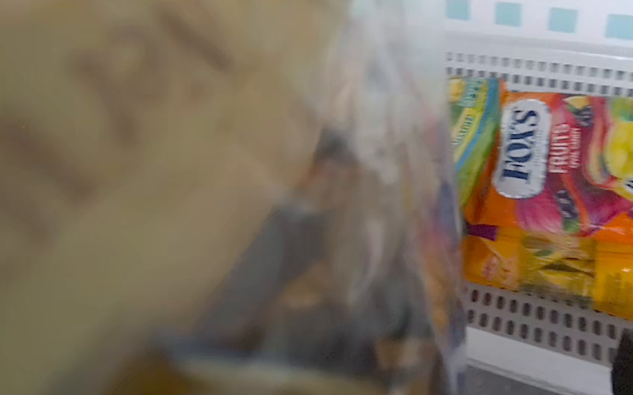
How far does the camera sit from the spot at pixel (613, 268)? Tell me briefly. Close to 0.308 m.
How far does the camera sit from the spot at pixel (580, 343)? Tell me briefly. Close to 0.332 m.
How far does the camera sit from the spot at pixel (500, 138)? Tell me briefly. Close to 0.372 m.
